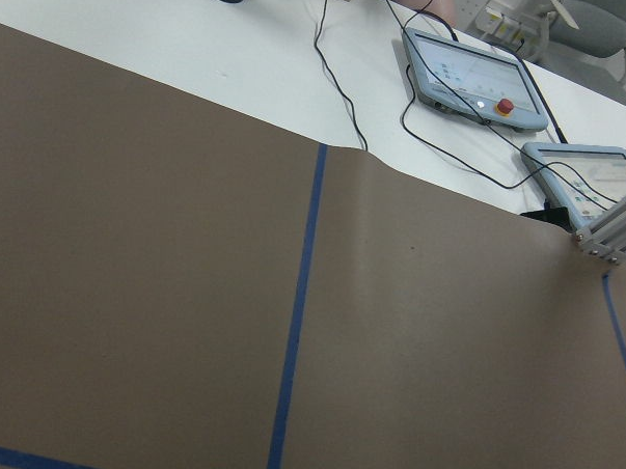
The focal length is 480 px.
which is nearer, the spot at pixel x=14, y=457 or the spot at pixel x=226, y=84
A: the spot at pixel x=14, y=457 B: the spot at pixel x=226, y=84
A
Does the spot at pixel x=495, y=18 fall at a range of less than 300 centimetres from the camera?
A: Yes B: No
A
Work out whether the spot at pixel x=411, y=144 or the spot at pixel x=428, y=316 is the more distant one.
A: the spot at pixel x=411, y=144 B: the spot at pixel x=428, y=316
A
